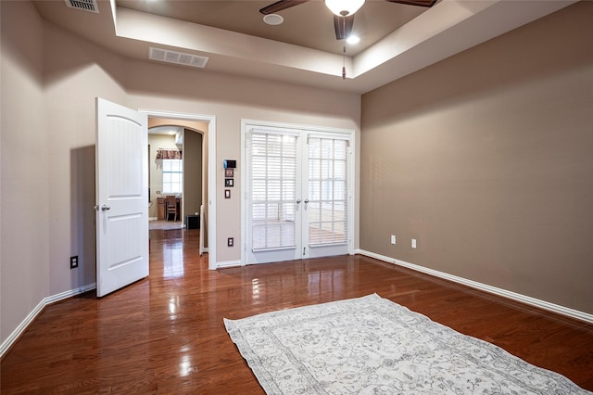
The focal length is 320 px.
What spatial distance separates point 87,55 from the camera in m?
3.50

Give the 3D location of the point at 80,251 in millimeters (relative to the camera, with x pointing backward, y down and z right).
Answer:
(-3482, 594, -2370)

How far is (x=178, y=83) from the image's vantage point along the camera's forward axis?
4336 millimetres

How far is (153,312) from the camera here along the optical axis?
118 inches

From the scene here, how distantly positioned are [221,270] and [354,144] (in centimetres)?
303

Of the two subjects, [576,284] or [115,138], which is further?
[115,138]

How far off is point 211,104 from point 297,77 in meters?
1.32

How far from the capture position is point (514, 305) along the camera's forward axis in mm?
3191

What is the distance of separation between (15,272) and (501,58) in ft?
16.4

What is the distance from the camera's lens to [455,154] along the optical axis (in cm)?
398

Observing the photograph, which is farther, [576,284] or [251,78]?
[251,78]

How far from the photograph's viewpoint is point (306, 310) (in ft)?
9.93

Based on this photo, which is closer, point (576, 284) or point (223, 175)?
point (576, 284)

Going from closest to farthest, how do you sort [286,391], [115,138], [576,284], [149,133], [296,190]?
[286,391], [576,284], [115,138], [296,190], [149,133]

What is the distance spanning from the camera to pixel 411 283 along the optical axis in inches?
155

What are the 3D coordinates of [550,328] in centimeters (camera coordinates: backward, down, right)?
(-267, 110, 213)

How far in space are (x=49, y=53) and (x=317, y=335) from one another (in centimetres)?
368

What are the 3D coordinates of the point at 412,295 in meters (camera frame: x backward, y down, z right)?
(-3.51, 1.08, 1.28)

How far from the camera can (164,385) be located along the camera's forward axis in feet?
6.22

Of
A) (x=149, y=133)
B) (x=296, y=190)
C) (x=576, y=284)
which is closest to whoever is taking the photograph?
(x=576, y=284)

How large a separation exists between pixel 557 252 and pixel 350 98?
368 cm

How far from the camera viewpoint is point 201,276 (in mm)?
4184

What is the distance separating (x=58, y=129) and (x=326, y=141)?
3583mm
